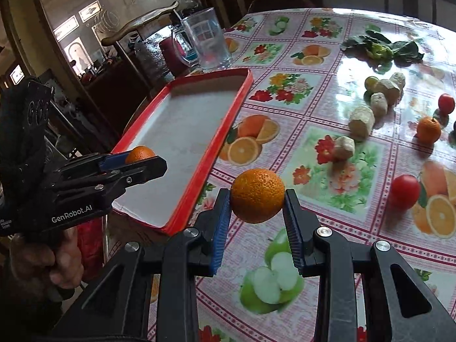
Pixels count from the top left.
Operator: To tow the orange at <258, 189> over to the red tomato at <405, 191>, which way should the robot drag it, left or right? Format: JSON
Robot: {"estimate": "right"}
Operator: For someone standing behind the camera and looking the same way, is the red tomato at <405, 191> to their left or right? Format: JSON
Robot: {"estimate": "right"}
